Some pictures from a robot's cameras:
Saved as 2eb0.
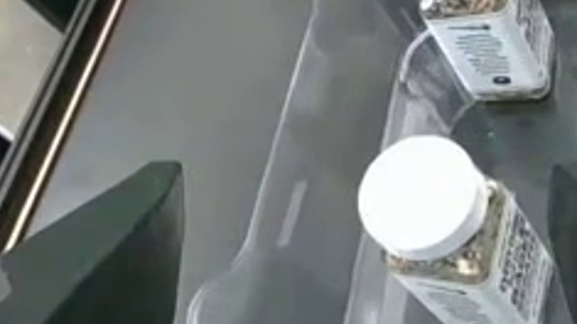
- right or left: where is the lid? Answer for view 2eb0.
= right
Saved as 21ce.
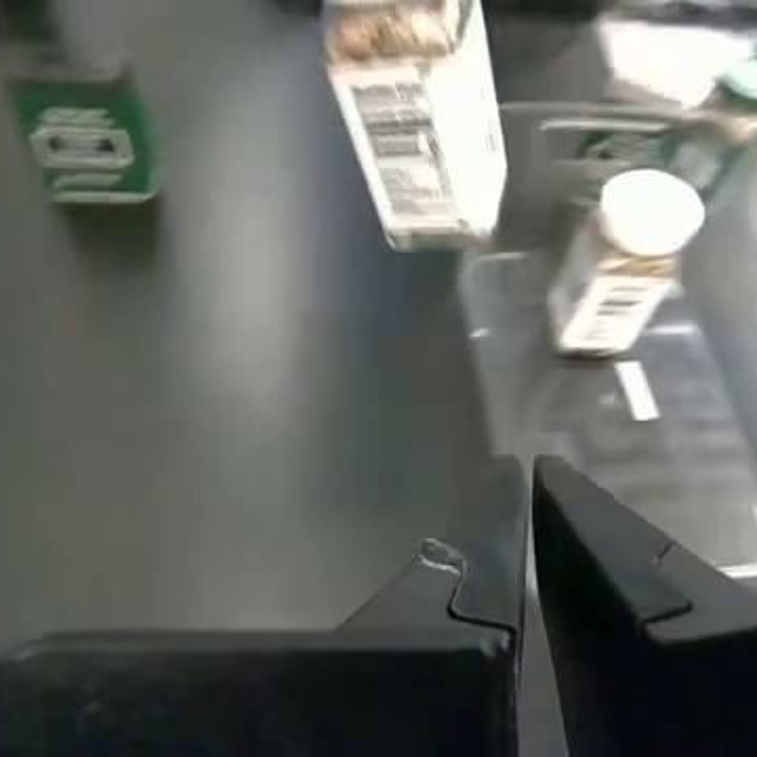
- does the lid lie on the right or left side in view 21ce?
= right
